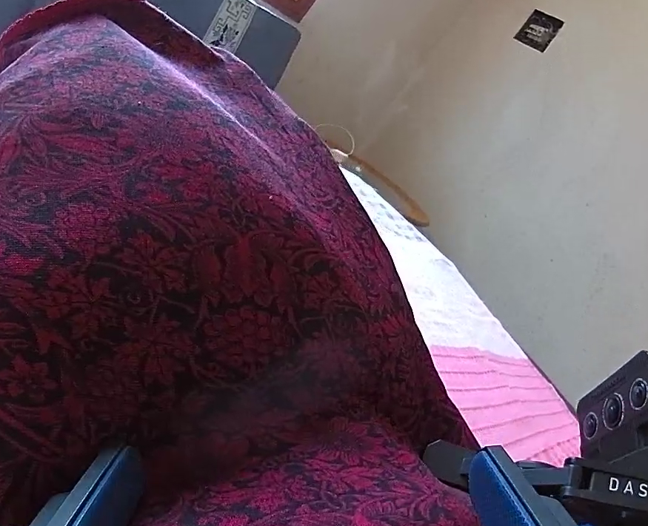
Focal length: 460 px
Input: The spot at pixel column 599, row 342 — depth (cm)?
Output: ~133 centimetres
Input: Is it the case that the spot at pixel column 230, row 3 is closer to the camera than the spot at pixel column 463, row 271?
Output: yep
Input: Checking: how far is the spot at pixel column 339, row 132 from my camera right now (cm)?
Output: ~189 centimetres
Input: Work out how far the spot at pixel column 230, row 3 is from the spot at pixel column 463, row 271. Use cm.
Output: ~124 centimetres
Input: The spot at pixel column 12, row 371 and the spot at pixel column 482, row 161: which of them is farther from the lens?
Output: the spot at pixel column 482, row 161
